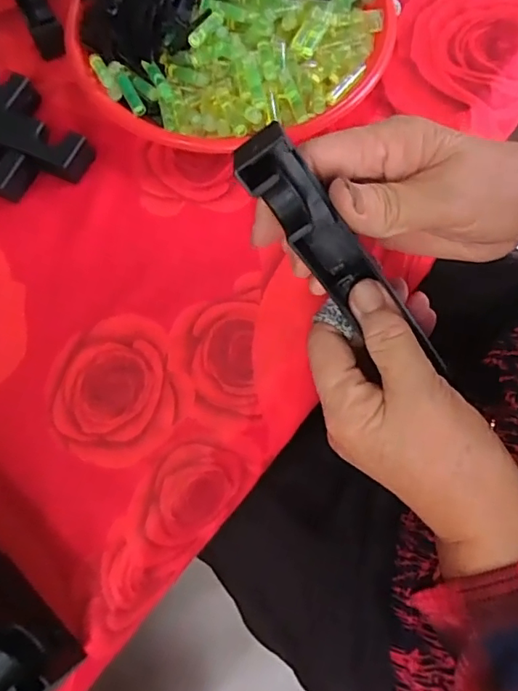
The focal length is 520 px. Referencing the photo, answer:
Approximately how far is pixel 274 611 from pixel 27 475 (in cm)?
20.7

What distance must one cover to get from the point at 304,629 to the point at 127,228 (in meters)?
0.33

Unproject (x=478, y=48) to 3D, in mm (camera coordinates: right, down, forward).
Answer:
(186, -253, 421)

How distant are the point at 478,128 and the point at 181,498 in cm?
36.7

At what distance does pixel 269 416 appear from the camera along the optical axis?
1.165 feet

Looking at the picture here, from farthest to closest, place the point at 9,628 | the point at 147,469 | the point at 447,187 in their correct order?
the point at 147,469 > the point at 9,628 > the point at 447,187

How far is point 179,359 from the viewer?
0.35 m

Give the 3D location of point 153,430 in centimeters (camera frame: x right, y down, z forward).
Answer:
(-6.6, 5.3, 34.1)

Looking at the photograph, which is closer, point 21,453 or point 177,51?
point 21,453

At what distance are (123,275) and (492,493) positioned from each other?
0.910 feet

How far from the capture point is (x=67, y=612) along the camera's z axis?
12.88 inches

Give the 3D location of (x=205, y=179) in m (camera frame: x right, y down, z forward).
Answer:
(-0.040, -0.127, 0.397)

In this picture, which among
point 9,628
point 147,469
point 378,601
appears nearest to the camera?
point 9,628

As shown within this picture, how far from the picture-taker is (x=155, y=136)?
0.38 metres

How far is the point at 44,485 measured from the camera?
342 mm

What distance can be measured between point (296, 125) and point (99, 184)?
0.505ft

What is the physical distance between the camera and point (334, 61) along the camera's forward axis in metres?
0.39

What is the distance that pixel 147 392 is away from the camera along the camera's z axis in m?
0.35

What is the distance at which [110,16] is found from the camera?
15.58 inches

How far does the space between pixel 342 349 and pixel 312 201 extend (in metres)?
0.07

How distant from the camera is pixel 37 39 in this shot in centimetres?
43.0

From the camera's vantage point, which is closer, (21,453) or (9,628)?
(9,628)

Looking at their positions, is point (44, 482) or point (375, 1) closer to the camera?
point (44, 482)
